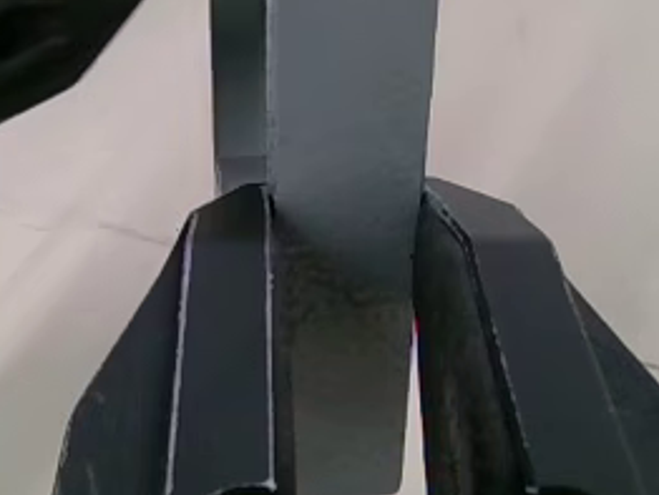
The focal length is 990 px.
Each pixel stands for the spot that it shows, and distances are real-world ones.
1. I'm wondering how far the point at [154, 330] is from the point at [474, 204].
Approximately 3.2cm.
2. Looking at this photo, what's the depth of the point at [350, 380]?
Approximately 10.2cm.
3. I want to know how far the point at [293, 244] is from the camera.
Approximately 9.3cm.
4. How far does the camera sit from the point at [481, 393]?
Approximately 7.0cm.
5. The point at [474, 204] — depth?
Approximately 9.1cm.
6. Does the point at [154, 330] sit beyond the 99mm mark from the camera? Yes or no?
No.
